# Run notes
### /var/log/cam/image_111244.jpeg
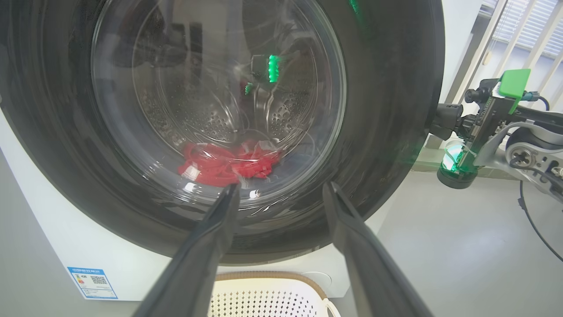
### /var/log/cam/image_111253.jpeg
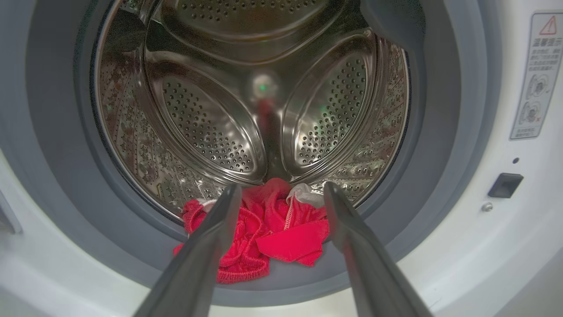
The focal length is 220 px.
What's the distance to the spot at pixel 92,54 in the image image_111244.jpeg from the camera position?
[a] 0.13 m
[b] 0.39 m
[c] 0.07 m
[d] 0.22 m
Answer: [d] 0.22 m
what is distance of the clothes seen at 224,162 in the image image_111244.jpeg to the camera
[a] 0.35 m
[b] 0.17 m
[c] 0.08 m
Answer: [a] 0.35 m
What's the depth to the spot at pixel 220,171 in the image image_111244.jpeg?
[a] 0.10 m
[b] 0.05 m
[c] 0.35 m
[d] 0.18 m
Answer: [c] 0.35 m
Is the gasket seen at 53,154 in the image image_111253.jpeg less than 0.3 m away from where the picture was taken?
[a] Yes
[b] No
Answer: [a] Yes
